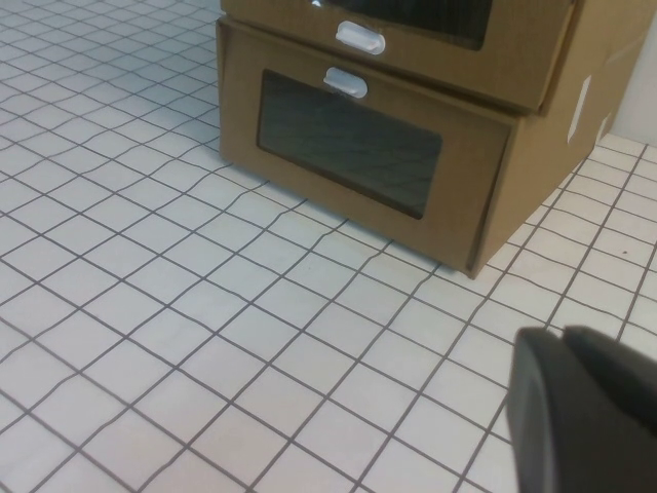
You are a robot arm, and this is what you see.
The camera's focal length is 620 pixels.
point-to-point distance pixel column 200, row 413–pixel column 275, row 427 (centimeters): 4.9
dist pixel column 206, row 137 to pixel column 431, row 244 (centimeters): 29.9
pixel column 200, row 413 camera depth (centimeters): 39.4
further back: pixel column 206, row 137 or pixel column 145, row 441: pixel column 206, row 137
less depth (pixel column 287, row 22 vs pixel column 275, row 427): pixel column 275, row 427
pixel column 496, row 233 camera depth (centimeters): 49.9
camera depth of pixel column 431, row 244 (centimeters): 51.5
